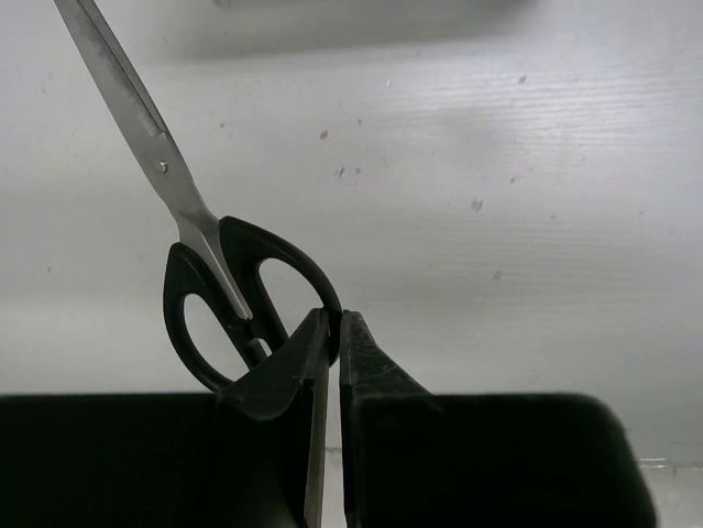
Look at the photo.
The scissors at column 182, row 198 is at a depth of 5.6 inches.
The distance from the camera to pixel column 528, row 35 is 10.5 inches.
Pixel column 549, row 221 sits 10.5 inches from the camera.
From the lens, pixel column 326, row 213 is about 11.2 inches away.
The estimated depth of pixel column 77, row 84 from the camera is 12.0 inches.
